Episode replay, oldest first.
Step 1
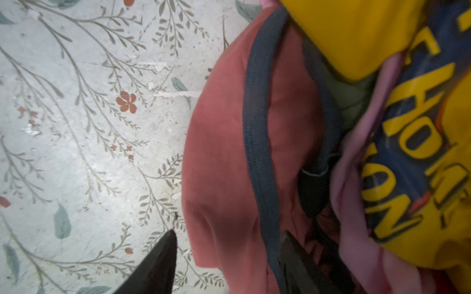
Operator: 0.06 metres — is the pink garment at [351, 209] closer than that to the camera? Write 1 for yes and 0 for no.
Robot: 0
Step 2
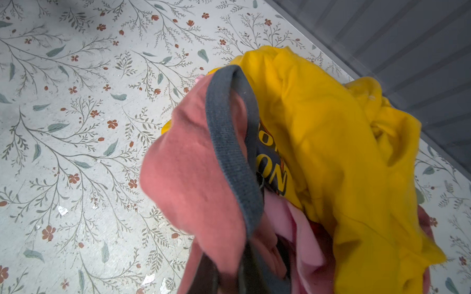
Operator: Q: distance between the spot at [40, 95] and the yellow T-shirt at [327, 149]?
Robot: Just about 0.444 metres.
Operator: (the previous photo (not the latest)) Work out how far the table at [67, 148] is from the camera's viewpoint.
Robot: It's about 0.117 metres away.
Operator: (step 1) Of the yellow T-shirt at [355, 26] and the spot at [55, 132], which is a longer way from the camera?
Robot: The spot at [55, 132].
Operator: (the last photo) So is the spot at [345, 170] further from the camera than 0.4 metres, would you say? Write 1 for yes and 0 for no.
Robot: 0
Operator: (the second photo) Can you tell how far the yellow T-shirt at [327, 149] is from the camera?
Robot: It's roughly 0.175 metres from the lens.
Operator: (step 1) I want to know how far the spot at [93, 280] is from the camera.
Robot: About 0.141 metres.
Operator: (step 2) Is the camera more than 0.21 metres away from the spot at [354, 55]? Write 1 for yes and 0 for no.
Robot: 1
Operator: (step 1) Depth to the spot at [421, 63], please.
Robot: It's 0.081 metres away.
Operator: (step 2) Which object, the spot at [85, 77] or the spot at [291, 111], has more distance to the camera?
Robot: Farther: the spot at [85, 77]
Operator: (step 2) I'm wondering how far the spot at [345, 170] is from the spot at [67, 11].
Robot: Best guess: 0.540 metres.
